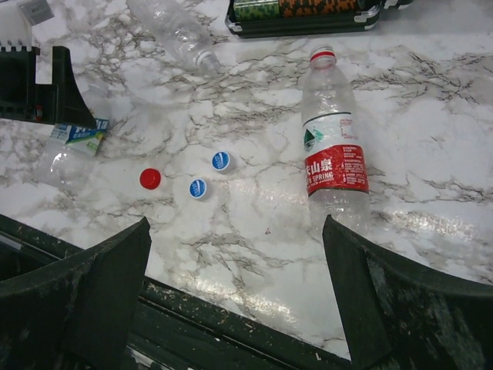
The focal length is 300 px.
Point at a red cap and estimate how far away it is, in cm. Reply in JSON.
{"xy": [149, 176], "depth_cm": 45.7}
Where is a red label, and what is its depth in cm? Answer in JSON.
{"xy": [336, 167], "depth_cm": 30.7}
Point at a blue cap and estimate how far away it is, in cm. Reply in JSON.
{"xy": [197, 189], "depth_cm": 41.7}
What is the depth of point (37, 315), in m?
0.069
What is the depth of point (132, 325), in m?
0.427
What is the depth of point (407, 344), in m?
0.072
